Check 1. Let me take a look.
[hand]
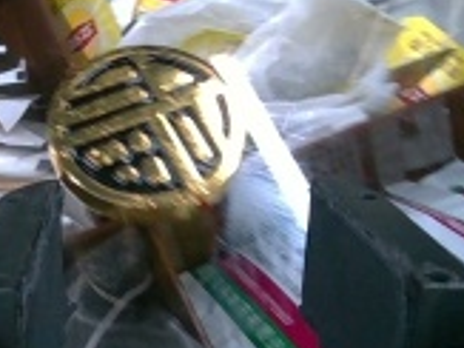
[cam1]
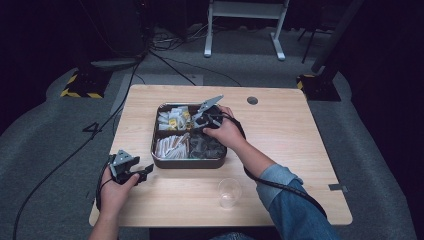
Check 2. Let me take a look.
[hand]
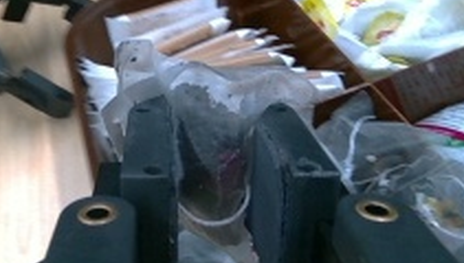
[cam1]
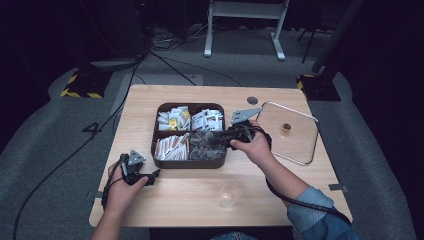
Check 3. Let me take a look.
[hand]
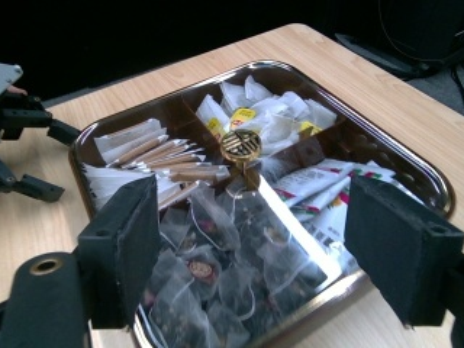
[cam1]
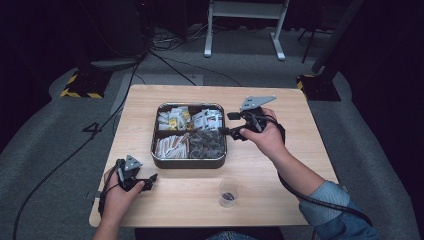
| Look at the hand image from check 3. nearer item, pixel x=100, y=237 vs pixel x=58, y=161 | pixel x=100, y=237 |
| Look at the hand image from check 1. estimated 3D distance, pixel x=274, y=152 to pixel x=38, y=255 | 3.0 inches |
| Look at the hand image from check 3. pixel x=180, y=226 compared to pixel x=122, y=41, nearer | pixel x=180, y=226 |
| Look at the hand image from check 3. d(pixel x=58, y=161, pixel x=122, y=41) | 25.8 inches |
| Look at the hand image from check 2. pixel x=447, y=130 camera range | 8.7 inches |
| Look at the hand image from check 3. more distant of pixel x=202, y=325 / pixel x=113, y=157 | pixel x=113, y=157 |
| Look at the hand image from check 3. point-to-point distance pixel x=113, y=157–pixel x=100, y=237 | 10.1 inches |
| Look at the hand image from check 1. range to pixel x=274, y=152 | 5.6 inches |
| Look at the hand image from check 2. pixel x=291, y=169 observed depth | 3.2 inches |
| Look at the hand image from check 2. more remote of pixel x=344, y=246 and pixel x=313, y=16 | pixel x=313, y=16 |
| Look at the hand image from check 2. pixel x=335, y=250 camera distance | 3.0 inches |
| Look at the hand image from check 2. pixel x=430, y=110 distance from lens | 9.9 inches |
